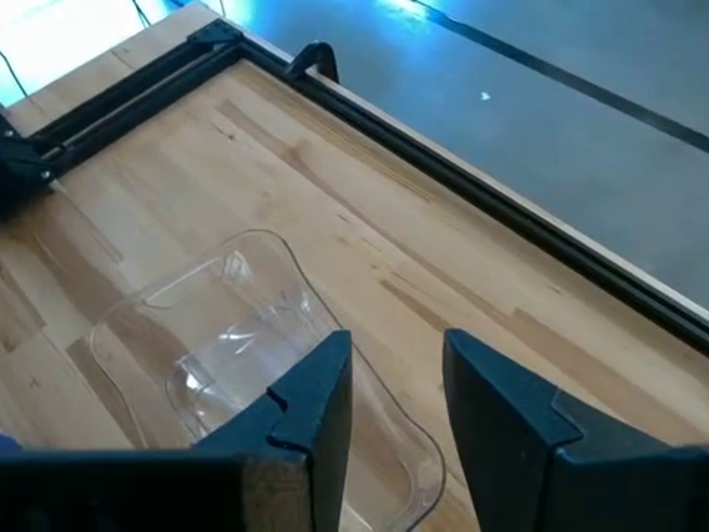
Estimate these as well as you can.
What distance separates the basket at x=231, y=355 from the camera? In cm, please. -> 46.1 cm
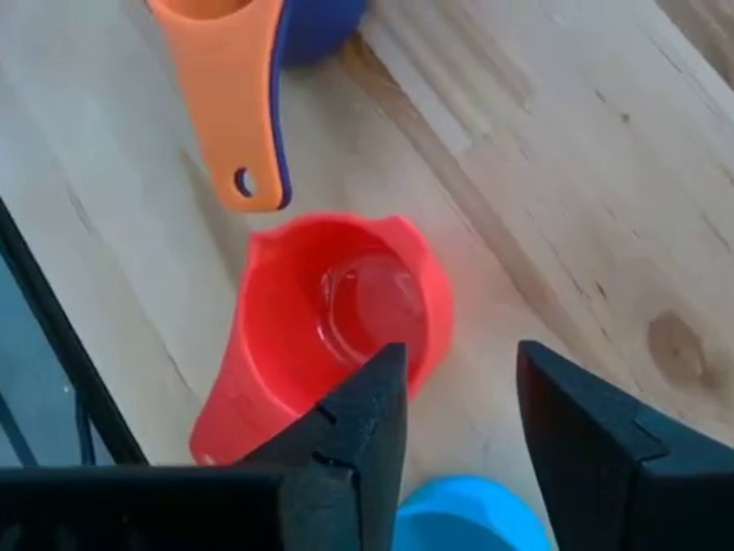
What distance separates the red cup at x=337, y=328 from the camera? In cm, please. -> 21.3 cm
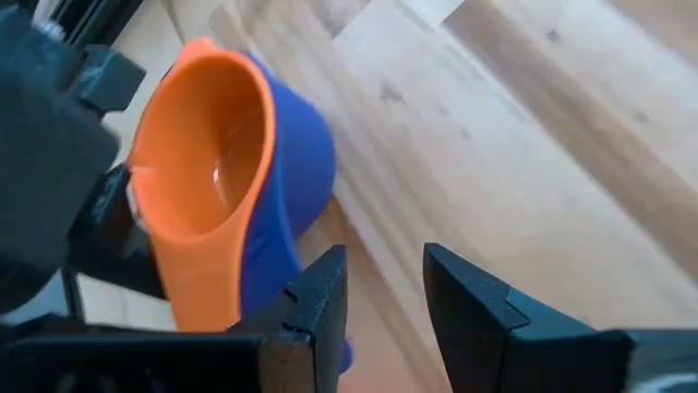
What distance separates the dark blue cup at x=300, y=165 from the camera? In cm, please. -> 13.8 cm
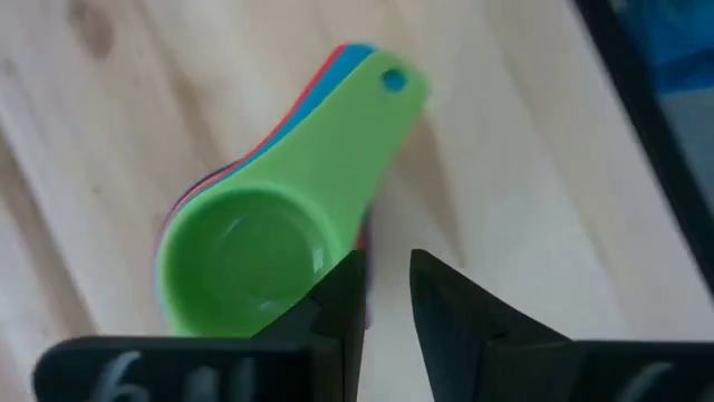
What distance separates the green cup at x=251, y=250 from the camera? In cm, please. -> 14.2 cm
